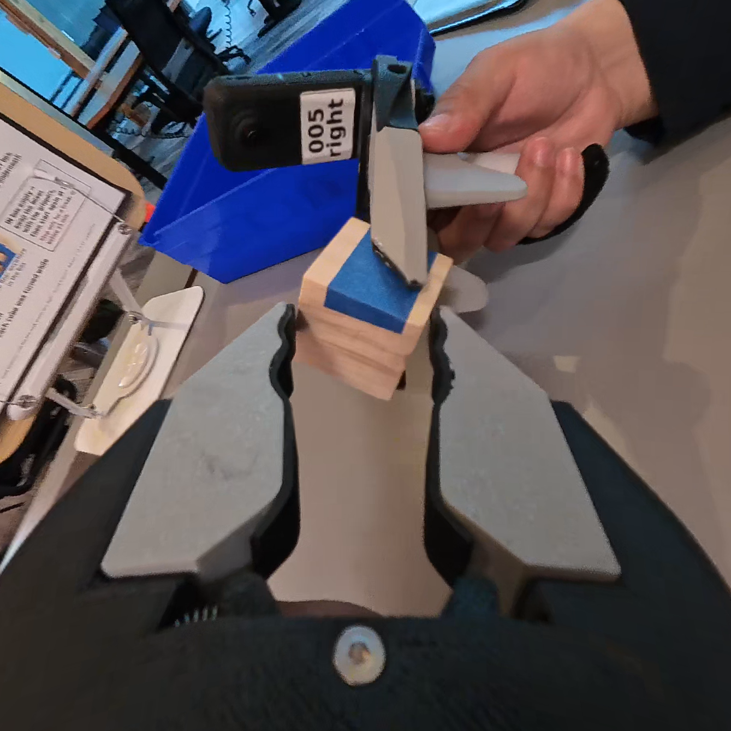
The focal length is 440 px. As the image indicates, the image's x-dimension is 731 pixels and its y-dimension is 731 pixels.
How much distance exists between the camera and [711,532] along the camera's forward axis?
0.18 metres

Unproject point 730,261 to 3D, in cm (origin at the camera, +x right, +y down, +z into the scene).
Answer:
(17.9, -5.2, 21.4)

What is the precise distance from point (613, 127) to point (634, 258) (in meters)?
0.07

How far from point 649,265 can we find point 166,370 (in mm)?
477

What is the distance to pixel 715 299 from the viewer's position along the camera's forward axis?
21.1 cm

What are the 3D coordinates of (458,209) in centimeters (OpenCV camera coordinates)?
(4.5, -7.5, 20.7)

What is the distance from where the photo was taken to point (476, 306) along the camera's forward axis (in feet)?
0.66

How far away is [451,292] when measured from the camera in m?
0.20

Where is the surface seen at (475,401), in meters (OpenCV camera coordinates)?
(0.023, 0.007, 0.093)

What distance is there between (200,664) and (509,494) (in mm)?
50

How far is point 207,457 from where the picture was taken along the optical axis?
0.265 feet

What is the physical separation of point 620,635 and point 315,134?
0.25m

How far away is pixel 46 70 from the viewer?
4635 millimetres

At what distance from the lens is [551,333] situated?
0.835ft

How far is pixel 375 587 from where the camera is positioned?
0.25m

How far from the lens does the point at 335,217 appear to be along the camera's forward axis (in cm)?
38.7

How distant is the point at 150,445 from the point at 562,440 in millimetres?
78

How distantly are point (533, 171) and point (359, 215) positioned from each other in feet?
0.29
